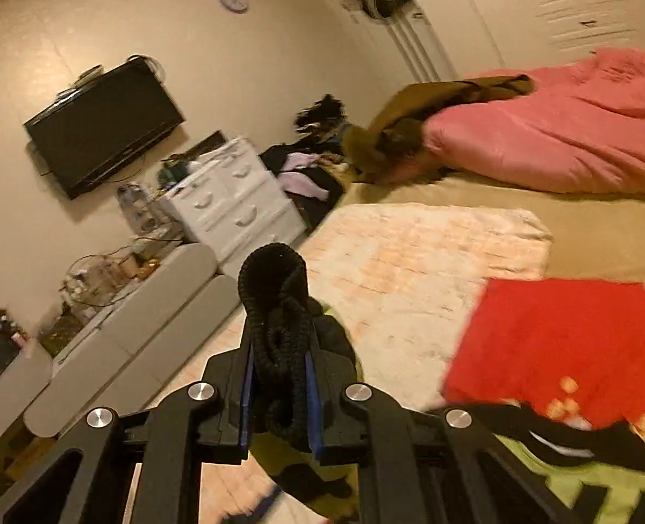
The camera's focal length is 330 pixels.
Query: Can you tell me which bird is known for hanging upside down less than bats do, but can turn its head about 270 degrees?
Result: An owl
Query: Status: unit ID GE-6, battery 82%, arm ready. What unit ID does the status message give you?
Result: The unit ID is GE-6.
Query: What depth does the camera see the spot at pixel (x=172, y=108) at? Reply in plain English.
Result: It's about 1549 mm away.
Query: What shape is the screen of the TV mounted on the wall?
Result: Rectangular
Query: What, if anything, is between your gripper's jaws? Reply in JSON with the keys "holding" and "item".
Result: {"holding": true, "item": "dark fabric"}
Query: Can you tell how far the spot at pixel (x=58, y=26) is from the camera? Reply in plain English.
Result: About 1074 mm.
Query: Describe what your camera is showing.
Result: A tilted view of a cluttered bedroom shows a black gripper holding dark fabric above a bed with clothes and a pink duvet on it, with a wall-mounted TV and white drawers beyond.
Query: How far does the spot at (x=153, y=323) lie from the point of view of this shot? Reply in plain English.
Result: The camera is 1250 mm from the spot at (x=153, y=323).
